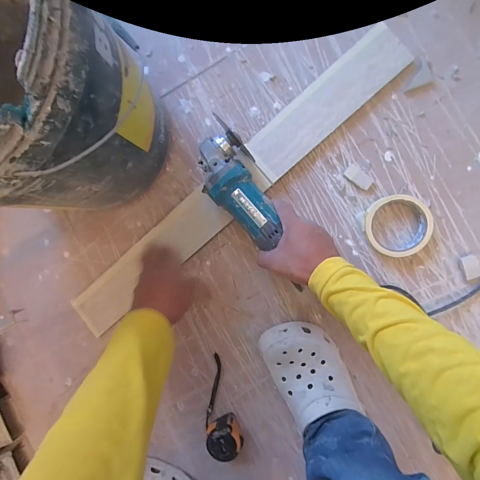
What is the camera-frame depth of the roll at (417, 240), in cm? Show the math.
Edge pixels: (361, 226), (434, 226)
Physical size parallel to the image plane ≈ 11.4 cm
Size in pixels = 434 - 361 = 73 px
Focal length ≈ 290 px
Distance from the camera = focal length × physical size / size in pixels = 290 × 11.4 / 73 = 45.3 cm
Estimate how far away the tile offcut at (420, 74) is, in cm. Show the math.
Edge pixels: (422, 57), (407, 93)
Physical size parallel to the image plane ≈ 6.2 cm
Size in pixels = √((422 - 407)² + (93 - 57)²) = 39 px
Distance from the camera = focal length × physical size / size in pixels = 290 × 6.2 / 39 = 46.1 cm
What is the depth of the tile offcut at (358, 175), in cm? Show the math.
Edge pixels: (347, 167), (370, 187)
Physical size parallel to the image plane ≈ 5.0 cm
Size in pixels = √((370 - 347)² + (187 - 167)²) = 30 px
Distance from the camera = focal length × physical size / size in pixels = 290 × 5.0 / 30 = 48.3 cm
